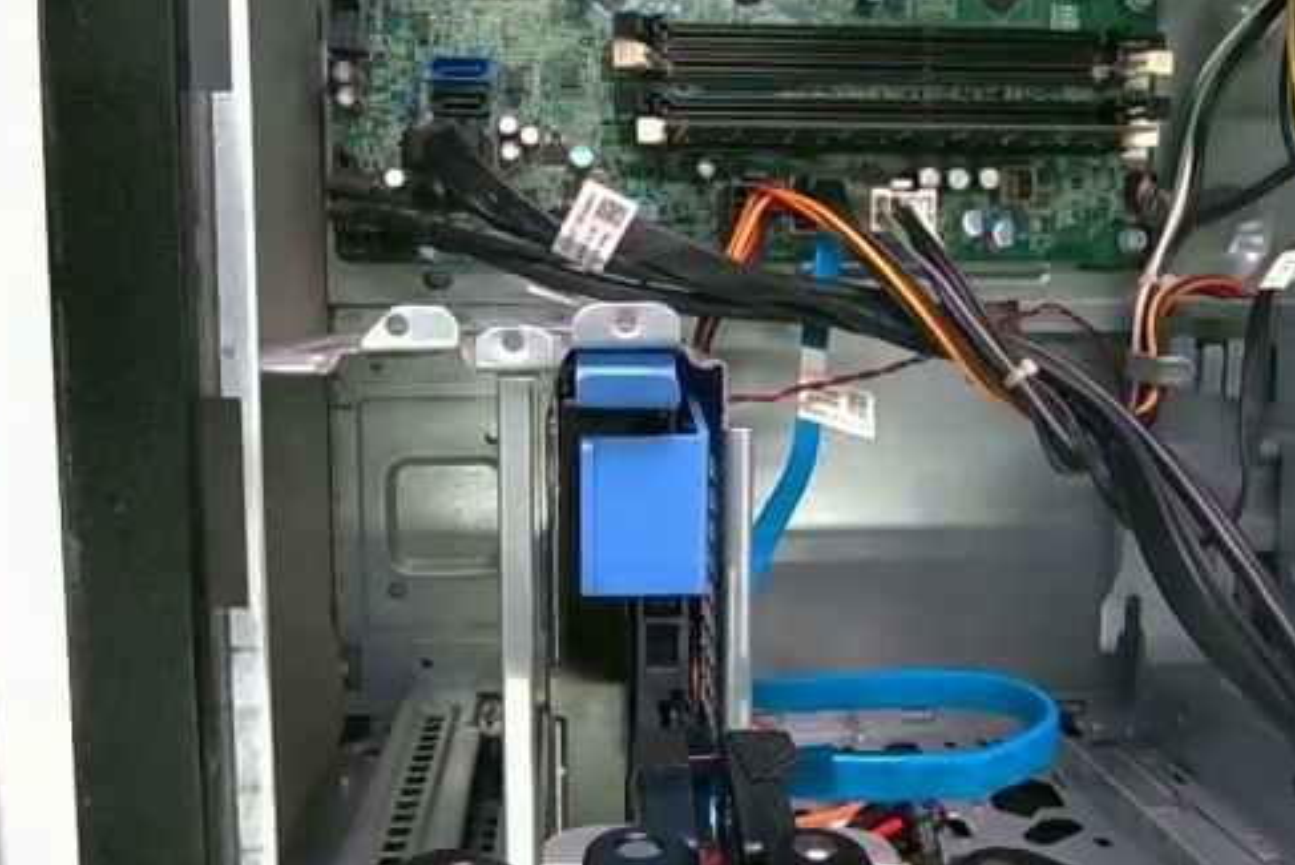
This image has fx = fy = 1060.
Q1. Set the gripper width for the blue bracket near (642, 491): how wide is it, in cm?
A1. That'd be about 2.1 cm.

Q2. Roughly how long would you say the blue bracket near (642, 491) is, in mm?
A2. 40 mm or so.

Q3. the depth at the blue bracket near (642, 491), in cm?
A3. Close to 17.2 cm.

